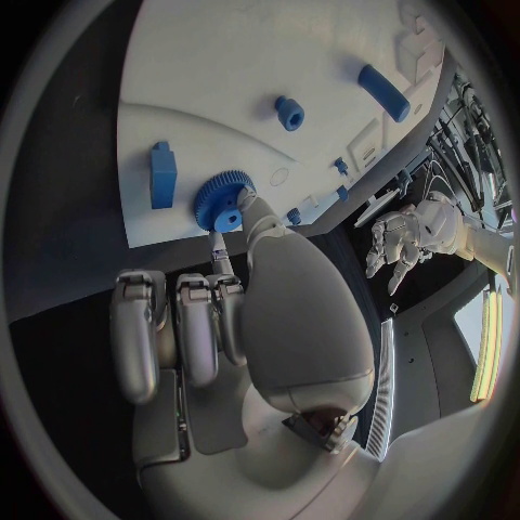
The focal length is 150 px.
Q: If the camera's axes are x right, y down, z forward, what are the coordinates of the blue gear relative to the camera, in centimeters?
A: -3.3, -3.5, 11.7
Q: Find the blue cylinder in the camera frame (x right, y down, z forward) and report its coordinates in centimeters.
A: 1.9, -6.0, 6.0
